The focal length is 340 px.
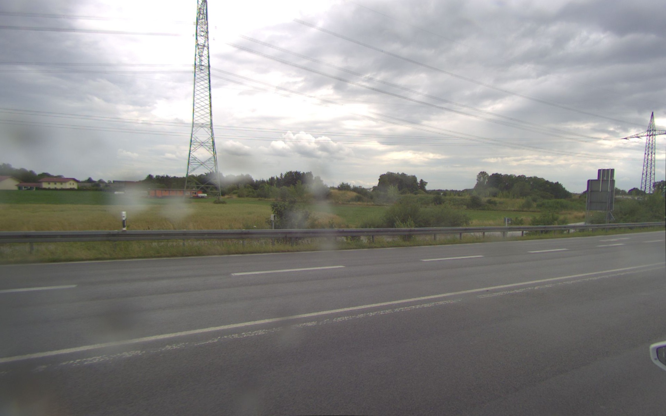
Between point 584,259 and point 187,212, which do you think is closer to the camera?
point 584,259

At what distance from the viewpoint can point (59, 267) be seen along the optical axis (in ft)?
26.3

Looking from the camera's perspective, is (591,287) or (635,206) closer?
(591,287)

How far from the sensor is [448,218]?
4583cm

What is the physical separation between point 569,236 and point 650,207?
4822cm

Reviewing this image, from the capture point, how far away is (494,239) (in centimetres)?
1839

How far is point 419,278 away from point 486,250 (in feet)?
22.8

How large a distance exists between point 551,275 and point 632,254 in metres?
7.45

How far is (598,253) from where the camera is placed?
12.8m

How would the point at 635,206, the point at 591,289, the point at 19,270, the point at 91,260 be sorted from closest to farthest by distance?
the point at 591,289, the point at 19,270, the point at 91,260, the point at 635,206

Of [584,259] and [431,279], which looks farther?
[584,259]

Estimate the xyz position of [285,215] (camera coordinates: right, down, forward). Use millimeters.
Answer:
(-2595, 244, 17849)

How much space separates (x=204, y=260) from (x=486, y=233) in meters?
16.1

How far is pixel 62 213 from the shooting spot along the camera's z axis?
3137 centimetres

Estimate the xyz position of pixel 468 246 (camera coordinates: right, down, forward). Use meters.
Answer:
(5.75, 1.48, 14.73)

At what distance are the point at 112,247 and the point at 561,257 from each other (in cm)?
1447

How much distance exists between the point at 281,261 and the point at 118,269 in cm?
384

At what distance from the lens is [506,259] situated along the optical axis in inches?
430

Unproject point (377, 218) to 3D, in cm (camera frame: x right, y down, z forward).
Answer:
(488, 93, 3987)

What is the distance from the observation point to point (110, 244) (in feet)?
35.5

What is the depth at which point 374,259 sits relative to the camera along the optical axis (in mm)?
10369

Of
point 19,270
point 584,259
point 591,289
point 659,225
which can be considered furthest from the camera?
point 659,225

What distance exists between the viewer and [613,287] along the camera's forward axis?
7007mm
